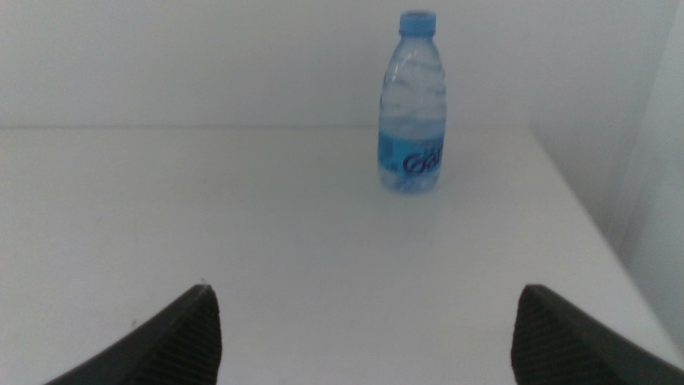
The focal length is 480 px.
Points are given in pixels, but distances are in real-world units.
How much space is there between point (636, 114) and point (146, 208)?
587 mm

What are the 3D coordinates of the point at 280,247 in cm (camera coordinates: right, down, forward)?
(-4.7, 4.5, 41.3)

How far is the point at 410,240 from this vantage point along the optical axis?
42.0 centimetres

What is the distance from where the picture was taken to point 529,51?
0.572 metres

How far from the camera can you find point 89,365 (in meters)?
0.080

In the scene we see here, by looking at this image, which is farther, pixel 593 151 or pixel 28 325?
pixel 593 151

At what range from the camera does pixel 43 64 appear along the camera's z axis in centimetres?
59.5

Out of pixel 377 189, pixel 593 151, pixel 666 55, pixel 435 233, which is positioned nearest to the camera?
pixel 435 233

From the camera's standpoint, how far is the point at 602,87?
591mm

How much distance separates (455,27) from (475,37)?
2.7cm

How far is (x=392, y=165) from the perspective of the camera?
0.464 meters

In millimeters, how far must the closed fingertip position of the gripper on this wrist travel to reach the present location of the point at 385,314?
233

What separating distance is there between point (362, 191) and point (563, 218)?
189mm

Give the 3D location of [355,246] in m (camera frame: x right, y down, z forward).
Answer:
(0.017, 0.044, 0.413)

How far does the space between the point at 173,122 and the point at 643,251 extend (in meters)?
0.611

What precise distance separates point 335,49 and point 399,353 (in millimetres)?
383

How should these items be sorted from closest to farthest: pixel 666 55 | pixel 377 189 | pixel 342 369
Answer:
pixel 342 369
pixel 377 189
pixel 666 55

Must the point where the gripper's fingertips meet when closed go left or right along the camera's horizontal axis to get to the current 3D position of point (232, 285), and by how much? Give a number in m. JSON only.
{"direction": "left", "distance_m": 0.086}

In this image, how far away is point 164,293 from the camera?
365 millimetres

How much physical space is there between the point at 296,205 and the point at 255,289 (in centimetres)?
12.2

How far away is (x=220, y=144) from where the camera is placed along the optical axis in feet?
1.940

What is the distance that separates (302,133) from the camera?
0.619 metres

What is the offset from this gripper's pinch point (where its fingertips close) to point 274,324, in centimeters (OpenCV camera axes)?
(-5.0, 5.8, 21.7)

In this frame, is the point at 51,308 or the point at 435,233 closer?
the point at 51,308

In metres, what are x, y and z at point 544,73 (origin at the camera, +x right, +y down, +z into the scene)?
(0.252, -0.147, 0.585)

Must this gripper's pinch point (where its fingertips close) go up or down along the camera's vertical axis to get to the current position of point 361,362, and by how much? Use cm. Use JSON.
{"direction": "down", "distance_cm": 7.4}
